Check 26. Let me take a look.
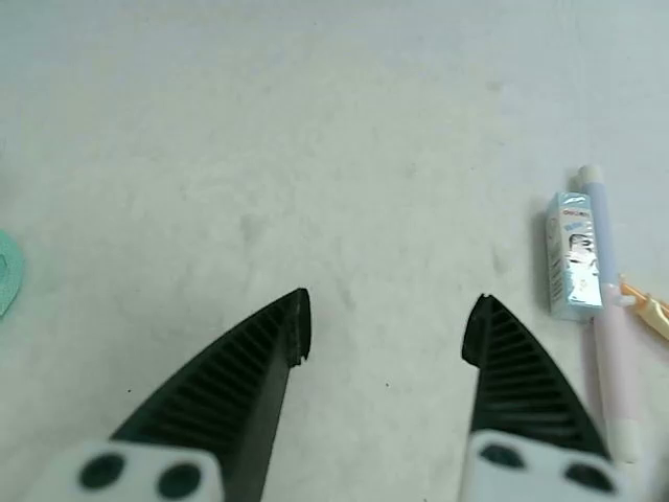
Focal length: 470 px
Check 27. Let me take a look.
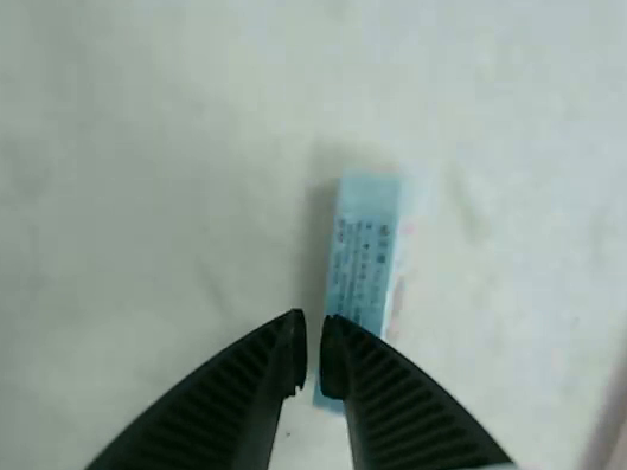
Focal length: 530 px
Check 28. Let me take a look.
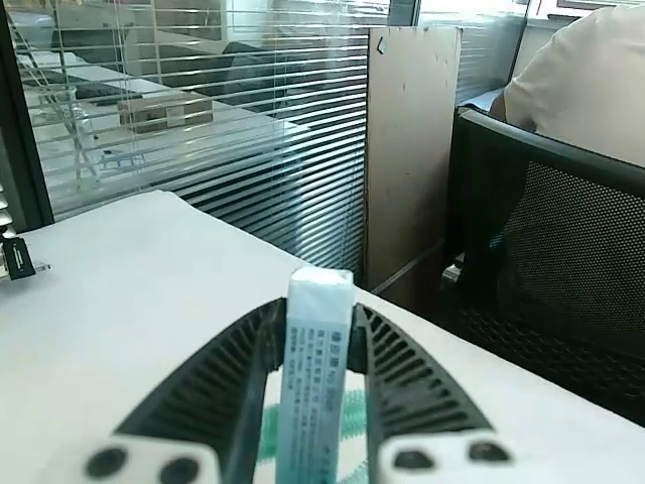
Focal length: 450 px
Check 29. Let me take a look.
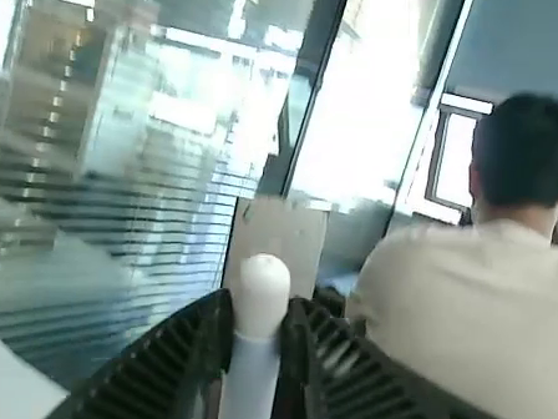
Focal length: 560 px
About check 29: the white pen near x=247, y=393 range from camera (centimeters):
13.6
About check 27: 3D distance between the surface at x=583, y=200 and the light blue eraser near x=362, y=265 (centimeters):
6.3
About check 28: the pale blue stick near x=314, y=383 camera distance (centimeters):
13.1
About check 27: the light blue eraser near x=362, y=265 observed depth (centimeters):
13.5
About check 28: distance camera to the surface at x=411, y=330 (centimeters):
46.9
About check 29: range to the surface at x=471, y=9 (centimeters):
217.9
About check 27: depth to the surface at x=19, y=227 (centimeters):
14.6
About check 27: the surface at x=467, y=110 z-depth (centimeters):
13.9
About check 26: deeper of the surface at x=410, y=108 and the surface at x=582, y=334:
surface at x=410, y=108
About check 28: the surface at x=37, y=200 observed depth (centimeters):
56.7
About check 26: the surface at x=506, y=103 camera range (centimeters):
30.5
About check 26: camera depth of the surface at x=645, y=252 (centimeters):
24.2
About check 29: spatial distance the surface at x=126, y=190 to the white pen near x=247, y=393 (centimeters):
86.0
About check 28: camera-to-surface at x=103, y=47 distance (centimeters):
60.0
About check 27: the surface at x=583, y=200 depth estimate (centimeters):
14.1
